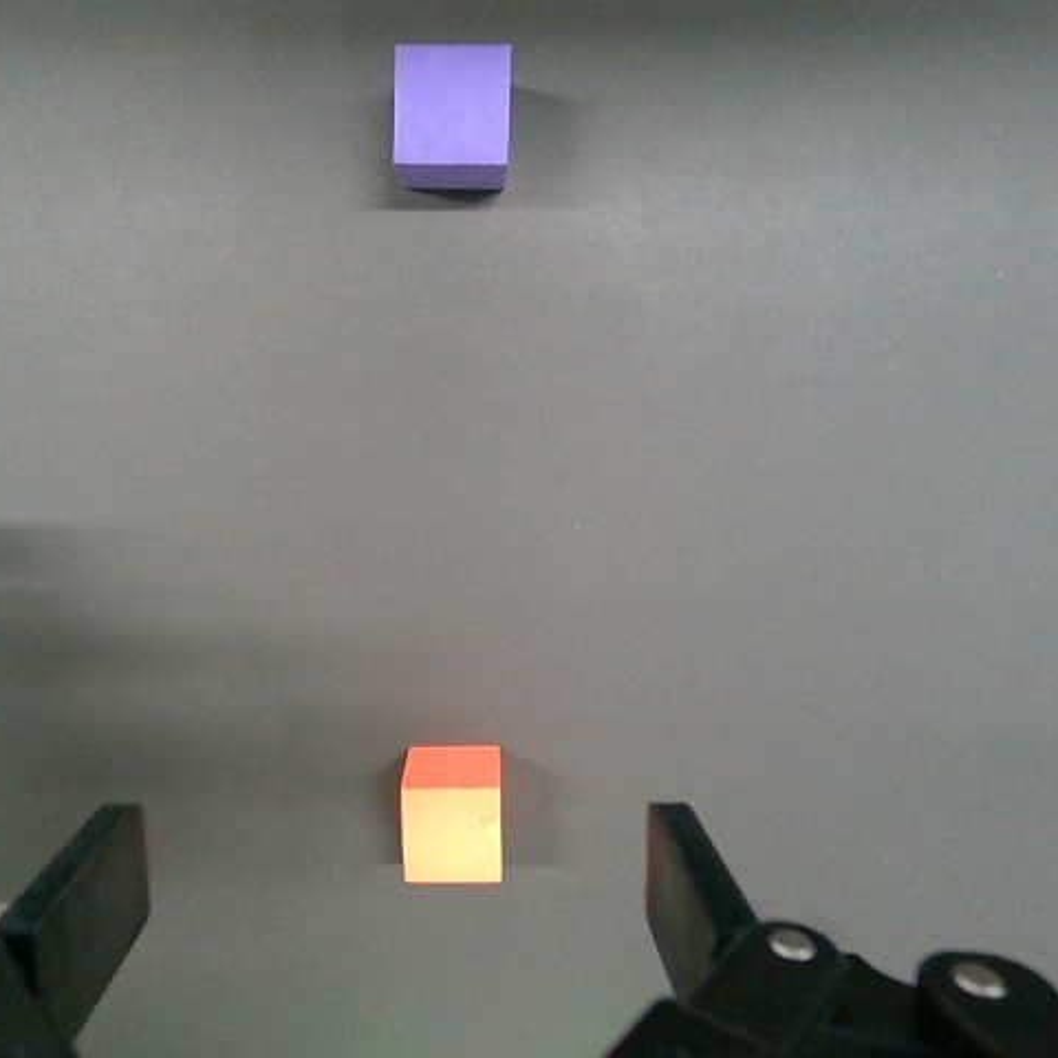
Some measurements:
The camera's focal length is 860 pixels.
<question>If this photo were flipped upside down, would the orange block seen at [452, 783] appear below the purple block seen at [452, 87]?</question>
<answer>No.</answer>
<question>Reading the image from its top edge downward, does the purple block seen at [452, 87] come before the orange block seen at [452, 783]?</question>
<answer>Yes.</answer>
